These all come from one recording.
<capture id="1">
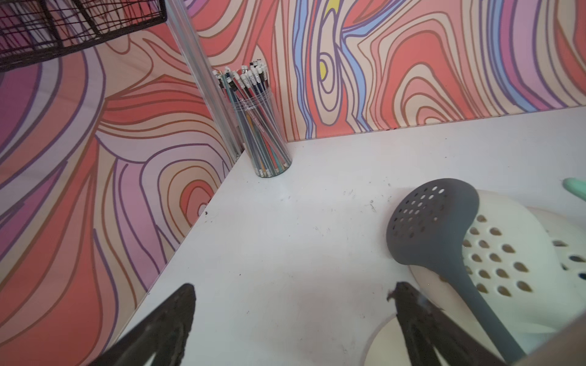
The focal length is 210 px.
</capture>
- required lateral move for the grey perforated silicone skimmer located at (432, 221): Right.
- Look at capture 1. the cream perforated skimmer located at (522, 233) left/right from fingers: 17.4 centimetres right.
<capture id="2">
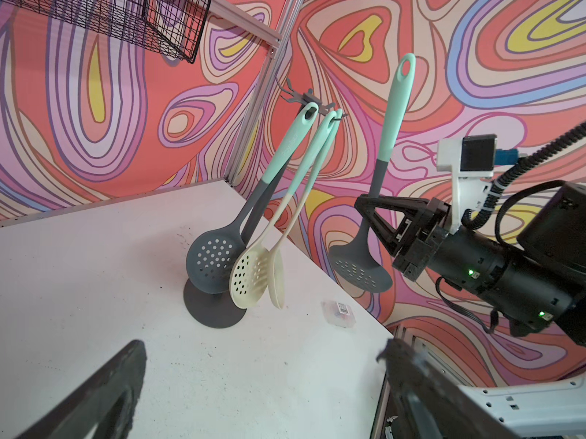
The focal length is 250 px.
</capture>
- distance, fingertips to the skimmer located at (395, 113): 29.1 centimetres.
